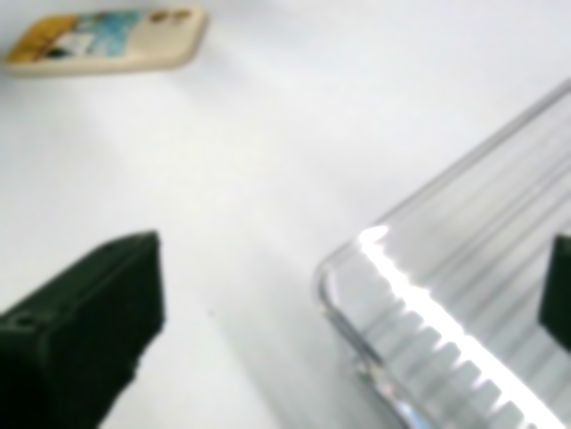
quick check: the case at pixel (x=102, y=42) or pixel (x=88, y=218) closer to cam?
pixel (x=88, y=218)
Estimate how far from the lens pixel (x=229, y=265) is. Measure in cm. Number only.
20.6
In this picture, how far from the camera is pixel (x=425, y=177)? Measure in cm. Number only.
21.5
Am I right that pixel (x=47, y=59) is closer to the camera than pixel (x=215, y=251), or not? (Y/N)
N
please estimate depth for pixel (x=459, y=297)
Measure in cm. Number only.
17.3
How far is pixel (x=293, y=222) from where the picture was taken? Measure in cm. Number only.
21.4
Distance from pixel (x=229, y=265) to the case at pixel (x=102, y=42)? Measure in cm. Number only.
25.1
